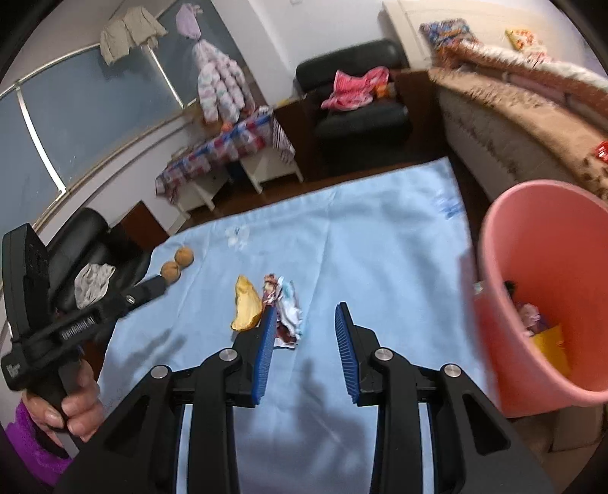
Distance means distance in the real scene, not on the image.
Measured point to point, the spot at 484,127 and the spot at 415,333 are 801 mm apart.
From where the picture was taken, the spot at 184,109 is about 1935 mm away.
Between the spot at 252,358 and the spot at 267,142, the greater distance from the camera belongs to the spot at 267,142.
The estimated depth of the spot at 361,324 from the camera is 182 mm.
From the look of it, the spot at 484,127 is 530 mm from the camera.
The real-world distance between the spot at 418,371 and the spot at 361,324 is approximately 114 mm.
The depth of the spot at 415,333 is 155 mm.
